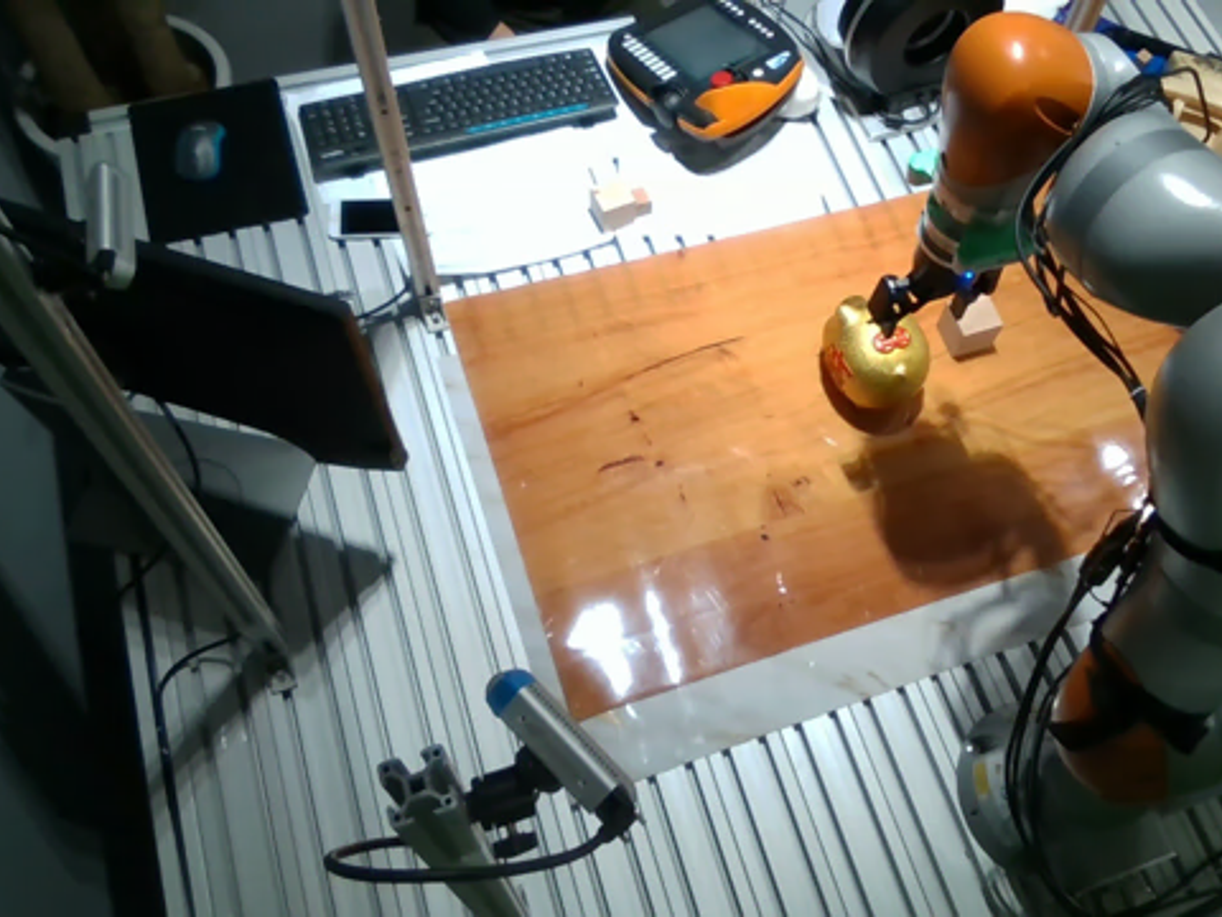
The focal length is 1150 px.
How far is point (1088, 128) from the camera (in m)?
0.996
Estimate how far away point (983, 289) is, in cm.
130.6
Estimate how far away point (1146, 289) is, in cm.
84.3
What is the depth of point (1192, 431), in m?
0.723
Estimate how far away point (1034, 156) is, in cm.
99.9
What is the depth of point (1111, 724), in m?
0.936
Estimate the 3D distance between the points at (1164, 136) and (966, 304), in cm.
47.3
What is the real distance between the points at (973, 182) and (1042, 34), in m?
0.145
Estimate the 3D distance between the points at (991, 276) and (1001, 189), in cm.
23.1
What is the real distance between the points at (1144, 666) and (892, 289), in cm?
49.8
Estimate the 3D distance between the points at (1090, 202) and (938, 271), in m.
0.348
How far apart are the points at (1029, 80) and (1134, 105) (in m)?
0.103
